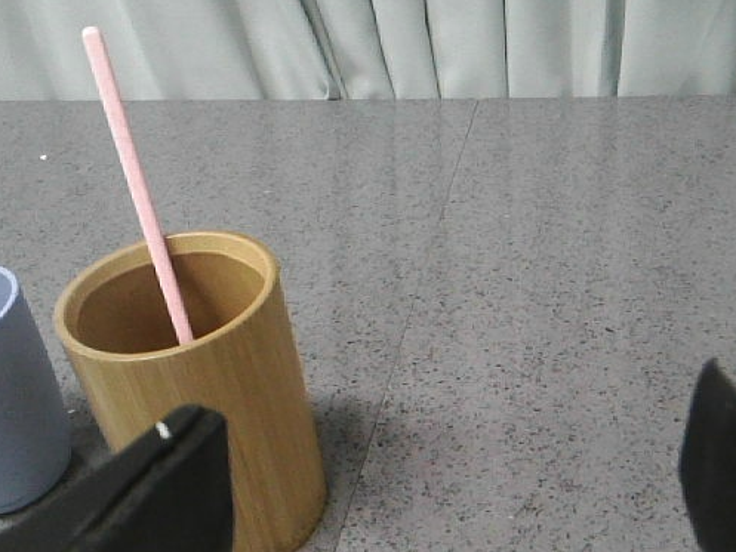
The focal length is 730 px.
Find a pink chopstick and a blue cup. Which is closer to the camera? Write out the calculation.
Pink chopstick: pixel (94, 43), depth: about 29.2 cm
Blue cup: pixel (18, 423), depth: about 33.3 cm
Compare the depths: 29.2 < 33.3
Closer to the camera: pink chopstick
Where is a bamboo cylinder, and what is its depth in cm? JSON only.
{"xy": [242, 369], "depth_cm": 26.5}
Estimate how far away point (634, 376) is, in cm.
40.1
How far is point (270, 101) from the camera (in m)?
0.79
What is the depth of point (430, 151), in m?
0.66
